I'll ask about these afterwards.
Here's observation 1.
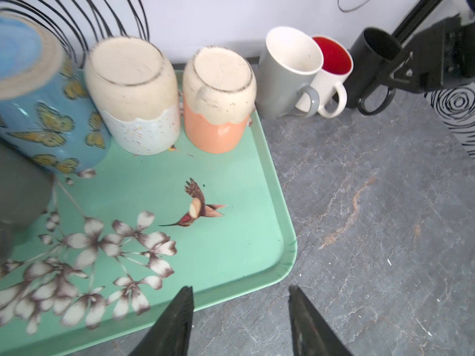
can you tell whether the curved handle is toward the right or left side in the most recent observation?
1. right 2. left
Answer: 1
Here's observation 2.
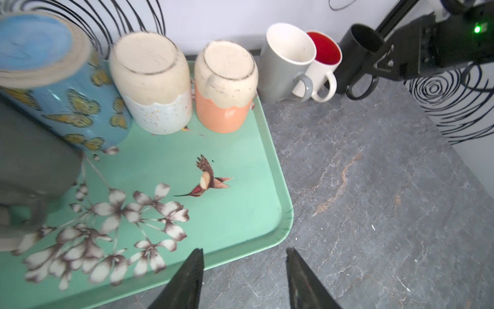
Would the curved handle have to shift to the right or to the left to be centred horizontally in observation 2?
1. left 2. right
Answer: 1
